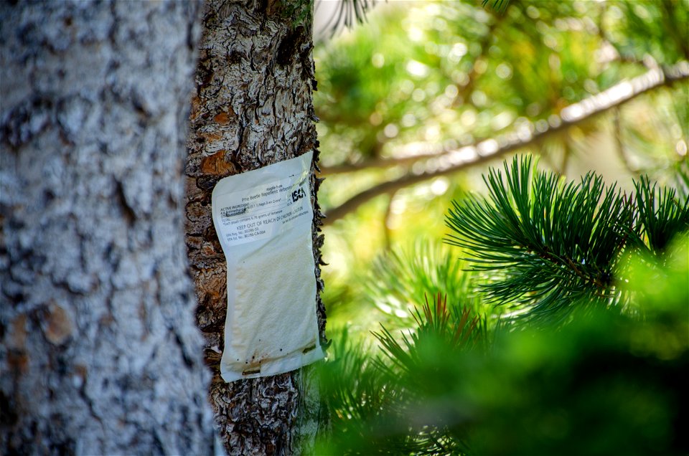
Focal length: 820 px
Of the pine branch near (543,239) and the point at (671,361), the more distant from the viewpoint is the pine branch near (543,239).
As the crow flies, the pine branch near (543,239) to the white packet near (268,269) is 216 millimetres.
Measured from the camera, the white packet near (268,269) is 656 millimetres away.
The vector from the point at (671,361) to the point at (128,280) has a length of 309 millimetres.
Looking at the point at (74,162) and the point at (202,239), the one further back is the point at (202,239).
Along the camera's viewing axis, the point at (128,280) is 472 millimetres out.
